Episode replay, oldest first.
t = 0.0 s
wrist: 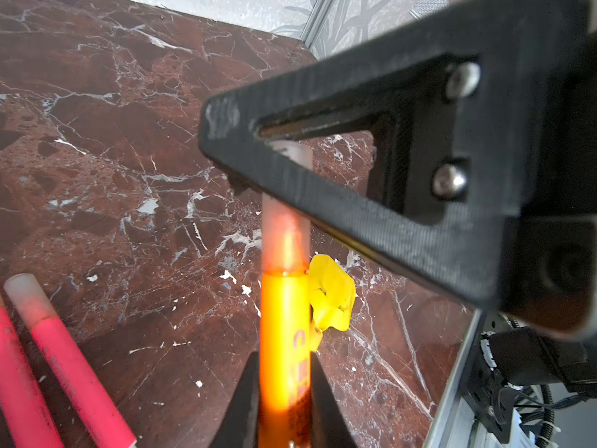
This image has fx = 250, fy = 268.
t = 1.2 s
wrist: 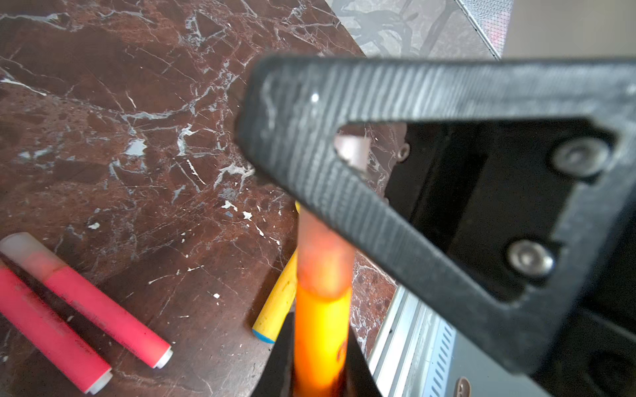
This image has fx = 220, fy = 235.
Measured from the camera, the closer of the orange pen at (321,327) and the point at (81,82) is the orange pen at (321,327).
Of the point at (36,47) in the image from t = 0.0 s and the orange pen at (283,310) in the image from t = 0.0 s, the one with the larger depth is the point at (36,47) in the image from t = 0.0 s.
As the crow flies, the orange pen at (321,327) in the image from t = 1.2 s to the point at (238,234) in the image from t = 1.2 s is 20 cm.
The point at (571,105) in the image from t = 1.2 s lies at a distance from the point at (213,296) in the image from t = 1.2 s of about 25 cm.
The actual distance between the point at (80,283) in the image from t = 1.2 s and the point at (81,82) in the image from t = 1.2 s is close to 18 cm.
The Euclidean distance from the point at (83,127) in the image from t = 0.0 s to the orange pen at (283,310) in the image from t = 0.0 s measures 31 cm.
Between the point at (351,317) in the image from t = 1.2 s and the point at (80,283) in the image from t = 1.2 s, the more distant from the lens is the point at (351,317) in the image from t = 1.2 s.
